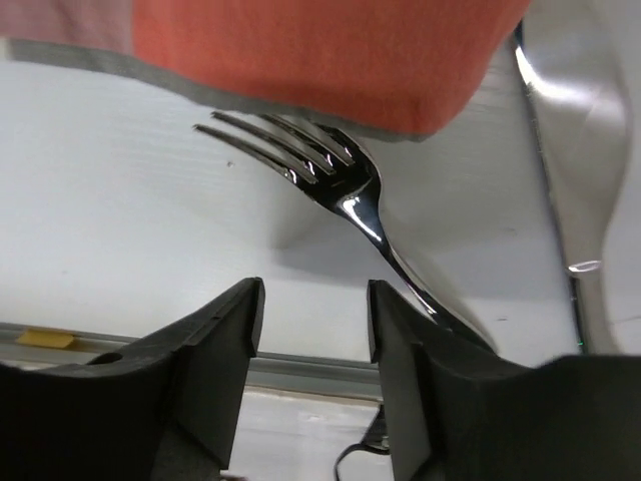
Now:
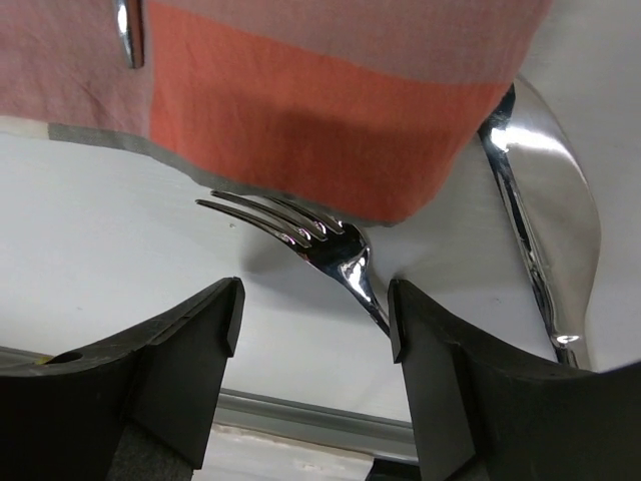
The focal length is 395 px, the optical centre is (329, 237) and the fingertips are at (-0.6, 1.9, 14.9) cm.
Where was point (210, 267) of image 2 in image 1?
[210, 213]
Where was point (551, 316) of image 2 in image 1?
[566, 246]
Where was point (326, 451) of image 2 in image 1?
[331, 401]
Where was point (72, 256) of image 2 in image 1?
[53, 213]
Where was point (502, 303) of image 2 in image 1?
[517, 233]
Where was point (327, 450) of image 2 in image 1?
[332, 400]
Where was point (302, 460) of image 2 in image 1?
[308, 412]
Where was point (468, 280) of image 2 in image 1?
[484, 209]
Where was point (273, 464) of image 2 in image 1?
[279, 418]
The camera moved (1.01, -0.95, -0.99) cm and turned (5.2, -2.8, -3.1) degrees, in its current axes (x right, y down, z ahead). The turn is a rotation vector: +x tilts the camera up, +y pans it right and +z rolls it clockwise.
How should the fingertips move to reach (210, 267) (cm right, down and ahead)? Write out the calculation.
Same point in image 1: (210, 213)
Lens distortion: small
Without the rotation = (210, 213) rotated by (-5.2, 2.8, 3.1) degrees = (231, 243)
Disparity in y = 243 - 267 = -24 px
Pixels from centre = 243 - 237 = 6 px
Depth = (focal length * move down - pixels from centre * move ahead) / disparity = (395 * (-0.95) - 6 * (-0.99)) / (-24) = (-375.25 - (-5.94)) / (-24) = -369.31 / (-24) = 15.4 cm
Right of the camera = (x - centre x) * depth / focal length = (210 - 329) * 15.4 / 395 = -4.6 cm
Down from the camera = (y - centre y) * depth / focal length = (267 - 237) * 15.4 / 395 = 1.2 cm
From the fingertips = (right, down, depth) - fingertips = (-4.6, 1.2, 15.4) - (-0.6, 1.9, 14.9) = (-4.0, -0.7, 0.5) cm
Is that point where the fingertips would close? maybe
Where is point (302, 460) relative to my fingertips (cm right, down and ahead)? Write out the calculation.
Same point in image 1: (308, 412)
Lens distortion: small
Without the rotation = (308, 412) rotated by (-5.2, 2.8, 3.1) degrees = (316, 455)
Disparity in x = 316 - 302 = 14 px
Pixels from centre = 316 - 329 = -13 px
Depth = (focal length * move right - pixels from centre * move ahead) / disparity = (395 * 1.01 - (-13) * (-0.99)) / 14 = (398.95 - 12.87) / 14 = 386.08 / 14 = 27.6 cm
Right of the camera: about -1.9 cm
Down from the camera: about 15.8 cm
From the fingertips = (right, down, depth) - fingertips = (-1.9, 15.8, 27.6) - (-0.6, 1.9, 14.9) = (-1.3, 13.9, 12.7) cm
Is that point where the fingertips would close? no
